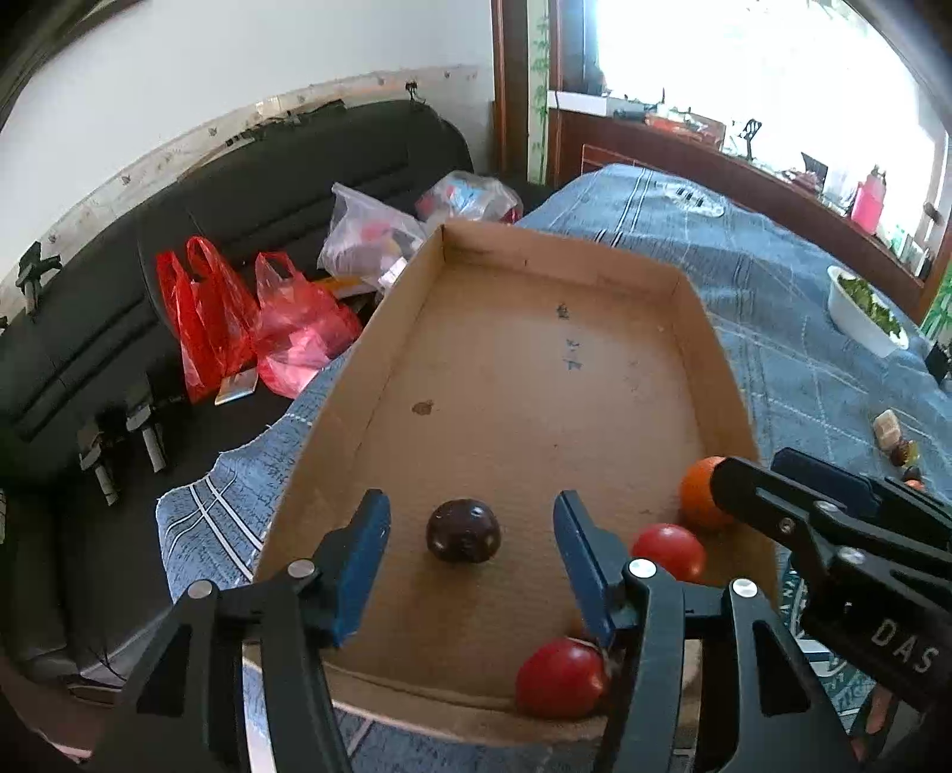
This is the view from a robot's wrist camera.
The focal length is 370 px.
- Can the hand, opened 1 centimeter, get around the dark purple fruit seen at <461, 527>? Yes or no?
- No.
- Which of these two is further from the camera: the small orange fruit seen at <699, 508>, the cardboard tray?
- The cardboard tray.
